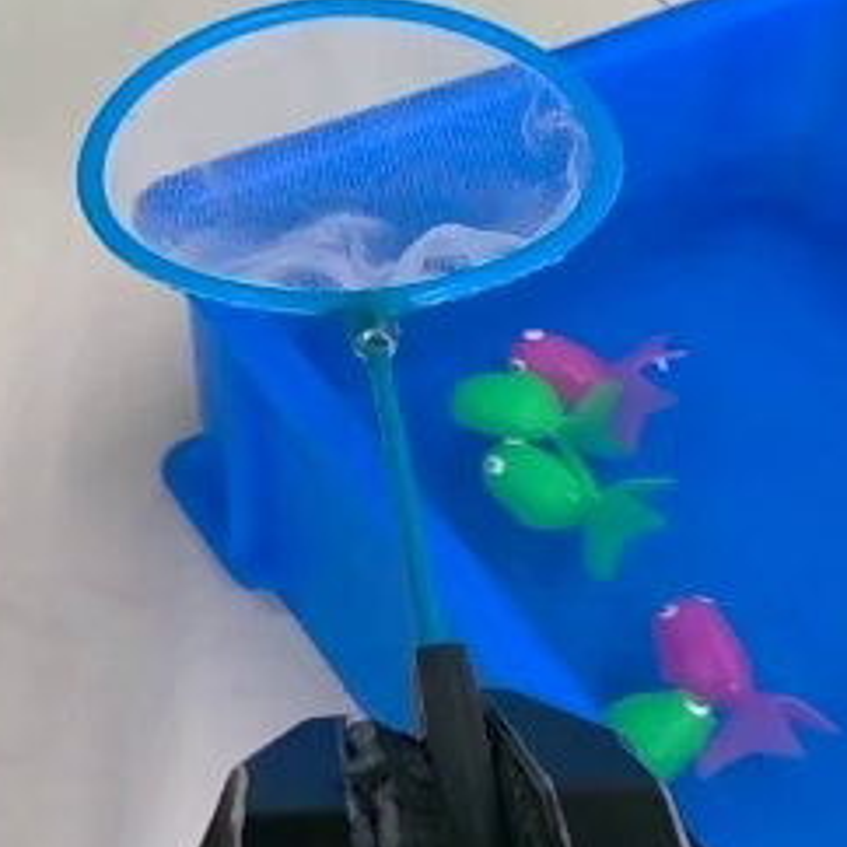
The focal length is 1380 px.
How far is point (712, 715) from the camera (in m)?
0.24
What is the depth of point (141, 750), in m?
0.28
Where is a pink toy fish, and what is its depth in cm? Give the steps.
Pixel: (698, 645)
Edge pixels: (654, 635), (773, 754)
Size in pixels = sqrt((773 - 654)**2 + (754 - 635)**2) = 168 px
True size ~ 3.3 cm
Depth = focal length * true size / size in pixels = 1380 * 3.3 / 168 = 27.1 cm
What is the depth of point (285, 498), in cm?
26.2
